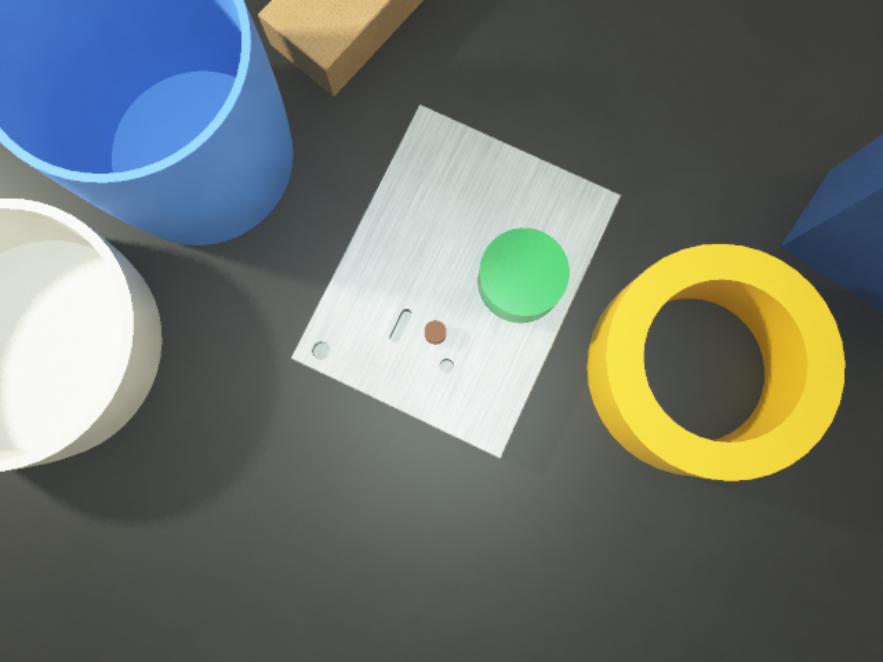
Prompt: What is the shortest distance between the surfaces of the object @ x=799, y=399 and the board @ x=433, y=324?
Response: 2 cm.

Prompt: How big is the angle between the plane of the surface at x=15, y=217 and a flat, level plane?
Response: 87 deg.

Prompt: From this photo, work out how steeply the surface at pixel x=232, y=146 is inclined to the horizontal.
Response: 89 deg.

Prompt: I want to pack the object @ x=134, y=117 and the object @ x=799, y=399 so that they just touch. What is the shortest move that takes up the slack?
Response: 18 cm.

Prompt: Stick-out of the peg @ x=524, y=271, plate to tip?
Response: 2 cm.

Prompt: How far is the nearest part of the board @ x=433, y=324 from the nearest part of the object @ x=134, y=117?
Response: 5 cm.

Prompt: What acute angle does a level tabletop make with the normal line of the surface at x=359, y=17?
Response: 90 deg.

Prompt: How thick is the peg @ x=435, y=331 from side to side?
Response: 1 cm.

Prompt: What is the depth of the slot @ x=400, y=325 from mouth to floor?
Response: 1 cm.

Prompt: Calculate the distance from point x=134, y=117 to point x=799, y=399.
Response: 37 cm.

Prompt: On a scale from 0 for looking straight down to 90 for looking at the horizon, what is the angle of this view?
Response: 8 deg.

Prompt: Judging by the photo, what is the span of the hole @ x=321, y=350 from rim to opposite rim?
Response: 1 cm.

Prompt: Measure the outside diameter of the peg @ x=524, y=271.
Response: 4 cm.

